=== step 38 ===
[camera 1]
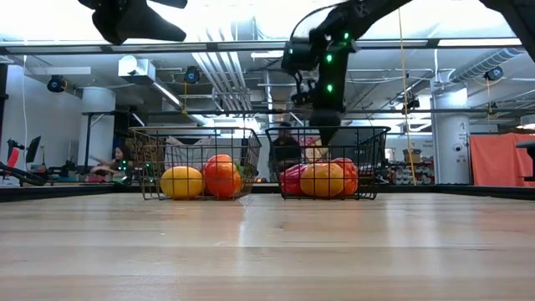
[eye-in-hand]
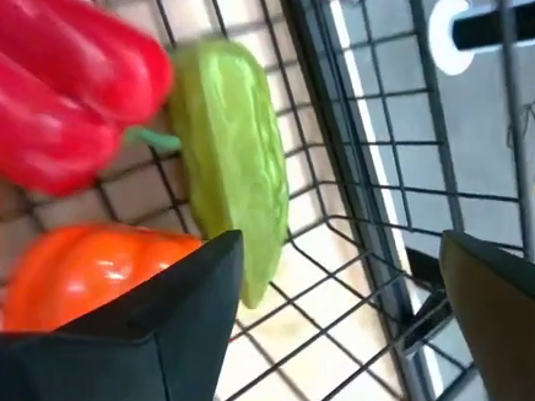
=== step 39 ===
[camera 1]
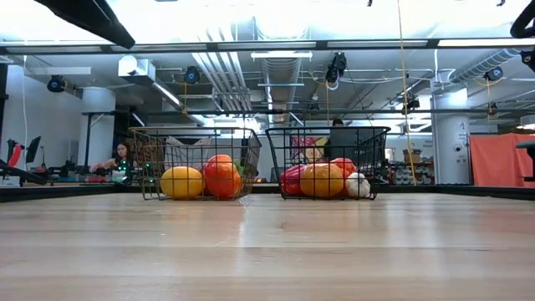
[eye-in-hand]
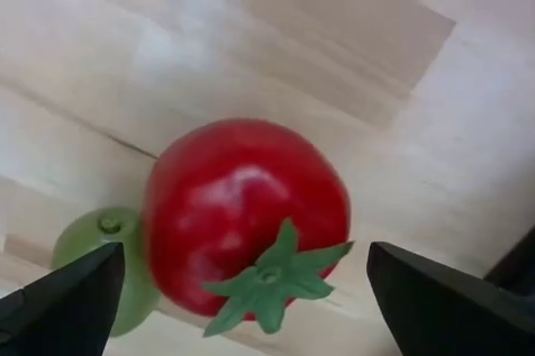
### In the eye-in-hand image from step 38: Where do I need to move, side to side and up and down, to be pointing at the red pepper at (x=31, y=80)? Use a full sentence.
The gripper is lined up with the red pepper at (x=31, y=80) once it moves 10 centimetres to the left and 4 centimetres up.

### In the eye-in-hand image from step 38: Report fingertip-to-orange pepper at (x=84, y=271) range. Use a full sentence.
From the end effector fingertips to the orange pepper at (x=84, y=271) it is 9 centimetres.

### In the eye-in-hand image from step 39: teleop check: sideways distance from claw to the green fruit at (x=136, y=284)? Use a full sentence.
The left/right displacement of the green fruit at (x=136, y=284) relative to the tool tip is 4 centimetres to the left.

